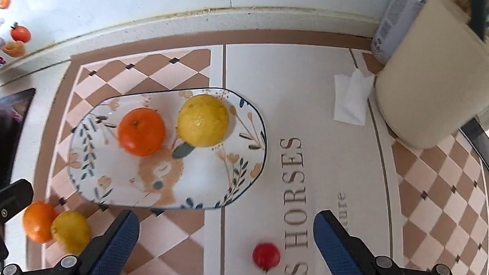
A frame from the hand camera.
1. In a smallest-to-largest lineup, would putting the lemon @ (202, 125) before the plate @ (181, 177) be a mistake?
[A] yes
[B] no
B
2. A person stands opposite the camera, facing it. Is 'reach left from the yellow fruit @ (70, 232)' the right advice for getting the lemon?
[A] yes
[B] no
A
3. If you wanted to hide one of these under the other, which would go on top, the lemon or the plate @ (181, 177)?
[A] the lemon
[B] the plate
B
4. In OpenGL-style texture coordinates with v = 0 at the bottom of the image, which has the greater v, the yellow fruit @ (70, 232) or the lemon?
[A] the lemon
[B] the yellow fruit
A
5. A scan reads the image's pixels row by row starting from the top. Which does it reach first, the lemon or the yellow fruit @ (70, 232)?
[A] the yellow fruit
[B] the lemon
B
6. If you trim the photo inward from its left edge, which gets cut off first, the yellow fruit @ (70, 232) or the lemon?
[A] the yellow fruit
[B] the lemon
A
